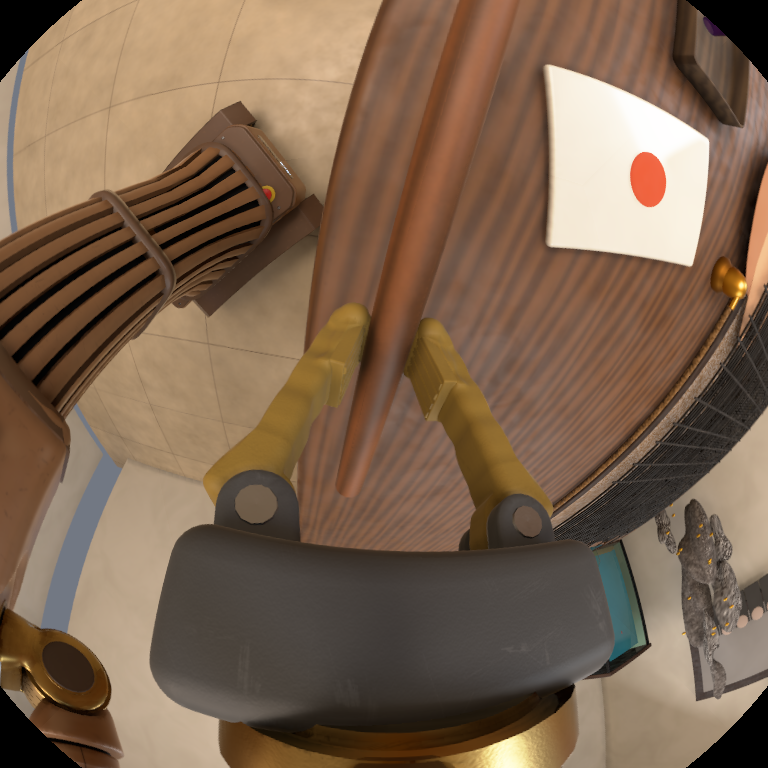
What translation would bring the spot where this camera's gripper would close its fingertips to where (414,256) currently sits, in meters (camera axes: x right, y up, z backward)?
(0.009, 0.022, 0.042)

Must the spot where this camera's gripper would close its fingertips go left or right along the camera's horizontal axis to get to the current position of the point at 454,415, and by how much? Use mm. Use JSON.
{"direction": "right", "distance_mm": 24}

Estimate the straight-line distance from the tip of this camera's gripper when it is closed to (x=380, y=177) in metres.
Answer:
0.100

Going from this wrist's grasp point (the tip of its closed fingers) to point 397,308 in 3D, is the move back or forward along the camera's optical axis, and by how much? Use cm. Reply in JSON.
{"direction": "back", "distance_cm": 2.9}

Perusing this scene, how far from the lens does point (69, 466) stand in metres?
1.280

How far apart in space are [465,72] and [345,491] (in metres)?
0.227

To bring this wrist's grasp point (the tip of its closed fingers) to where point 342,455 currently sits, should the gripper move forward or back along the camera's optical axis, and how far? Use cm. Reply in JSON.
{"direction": "forward", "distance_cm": 4.2}

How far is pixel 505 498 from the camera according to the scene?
0.222ft

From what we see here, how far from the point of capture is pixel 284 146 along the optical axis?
2.048 ft

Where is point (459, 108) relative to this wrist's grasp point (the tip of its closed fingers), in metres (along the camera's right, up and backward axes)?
(0.021, 0.061, 0.076)

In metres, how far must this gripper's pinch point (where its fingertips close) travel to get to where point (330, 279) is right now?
0.081

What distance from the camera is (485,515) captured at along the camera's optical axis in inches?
2.78

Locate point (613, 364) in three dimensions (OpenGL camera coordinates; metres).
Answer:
(0.233, 0.020, -0.236)

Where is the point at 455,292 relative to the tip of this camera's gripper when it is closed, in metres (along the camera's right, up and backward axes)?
(0.048, 0.042, -0.060)

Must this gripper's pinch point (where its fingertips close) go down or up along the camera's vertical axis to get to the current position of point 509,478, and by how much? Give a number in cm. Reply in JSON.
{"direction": "down", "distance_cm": 4.8}

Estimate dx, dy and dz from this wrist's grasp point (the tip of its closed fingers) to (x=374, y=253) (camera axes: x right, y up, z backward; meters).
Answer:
(-0.007, 0.062, -0.042)

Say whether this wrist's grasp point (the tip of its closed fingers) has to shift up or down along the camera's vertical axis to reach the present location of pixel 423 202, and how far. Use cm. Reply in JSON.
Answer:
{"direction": "up", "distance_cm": 3.6}

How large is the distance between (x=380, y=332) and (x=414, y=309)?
16mm

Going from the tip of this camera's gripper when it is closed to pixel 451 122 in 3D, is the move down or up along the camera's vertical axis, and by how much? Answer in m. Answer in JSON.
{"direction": "up", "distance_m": 0.057}

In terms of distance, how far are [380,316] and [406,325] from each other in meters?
0.011
